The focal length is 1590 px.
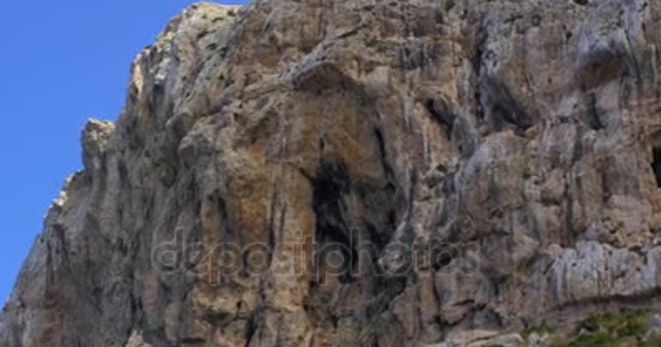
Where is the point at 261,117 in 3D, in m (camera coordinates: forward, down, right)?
(75.88, -2.70, -3.29)

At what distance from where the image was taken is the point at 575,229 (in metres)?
62.3

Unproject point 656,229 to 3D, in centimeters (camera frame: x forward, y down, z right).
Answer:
(6059, 214, 1240)

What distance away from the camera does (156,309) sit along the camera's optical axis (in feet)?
249

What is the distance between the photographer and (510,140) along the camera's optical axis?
66.3 metres

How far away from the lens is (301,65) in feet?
252

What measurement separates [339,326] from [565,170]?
42.5 ft

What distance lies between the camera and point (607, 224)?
61355mm

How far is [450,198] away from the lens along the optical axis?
67009 mm

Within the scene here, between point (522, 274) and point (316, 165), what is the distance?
15105mm

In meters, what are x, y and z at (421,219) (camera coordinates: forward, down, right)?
(67.64, 1.97, 3.84)

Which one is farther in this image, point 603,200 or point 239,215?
point 239,215

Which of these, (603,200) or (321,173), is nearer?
(603,200)

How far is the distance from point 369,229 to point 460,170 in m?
7.38

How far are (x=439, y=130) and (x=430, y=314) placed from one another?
10243mm

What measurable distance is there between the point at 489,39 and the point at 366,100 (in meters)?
6.43

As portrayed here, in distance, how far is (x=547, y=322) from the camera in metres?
58.8

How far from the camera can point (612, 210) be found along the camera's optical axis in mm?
62007

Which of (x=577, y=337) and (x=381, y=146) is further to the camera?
(x=381, y=146)

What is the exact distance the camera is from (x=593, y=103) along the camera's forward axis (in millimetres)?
66259

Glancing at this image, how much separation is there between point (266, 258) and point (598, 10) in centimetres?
1866
